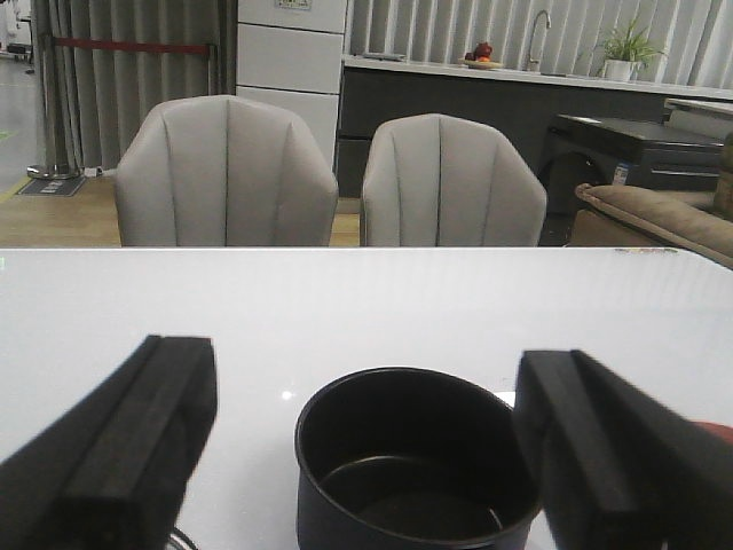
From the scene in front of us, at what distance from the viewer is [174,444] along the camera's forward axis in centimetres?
8.7

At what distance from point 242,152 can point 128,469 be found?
4.332 feet

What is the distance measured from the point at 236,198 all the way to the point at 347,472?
3.258 feet

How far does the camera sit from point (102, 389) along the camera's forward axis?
0.089 m

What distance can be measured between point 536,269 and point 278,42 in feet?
8.293

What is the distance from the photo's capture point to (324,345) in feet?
2.131

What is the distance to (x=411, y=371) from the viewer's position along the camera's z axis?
451mm

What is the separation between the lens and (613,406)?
8.7cm

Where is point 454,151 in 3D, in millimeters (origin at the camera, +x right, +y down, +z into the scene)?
(223, -251, 1444)

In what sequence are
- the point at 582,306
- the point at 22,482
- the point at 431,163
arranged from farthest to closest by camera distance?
the point at 431,163 > the point at 582,306 > the point at 22,482

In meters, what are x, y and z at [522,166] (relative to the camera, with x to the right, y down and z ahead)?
(0.388, -0.207, 1.406)

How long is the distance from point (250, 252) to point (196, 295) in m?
0.160

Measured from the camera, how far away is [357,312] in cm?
73.1

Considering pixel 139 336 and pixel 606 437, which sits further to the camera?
pixel 139 336

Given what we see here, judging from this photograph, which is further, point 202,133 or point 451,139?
point 451,139

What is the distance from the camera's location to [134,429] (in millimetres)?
81

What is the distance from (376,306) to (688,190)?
1728 mm

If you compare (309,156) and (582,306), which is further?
(309,156)

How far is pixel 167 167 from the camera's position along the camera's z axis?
49.70 inches

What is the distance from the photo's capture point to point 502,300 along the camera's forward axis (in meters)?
0.807

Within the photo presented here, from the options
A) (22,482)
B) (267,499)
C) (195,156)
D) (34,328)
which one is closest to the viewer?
(22,482)

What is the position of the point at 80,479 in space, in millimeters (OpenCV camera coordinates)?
(-36, 29, 71)

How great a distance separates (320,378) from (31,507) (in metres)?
0.530
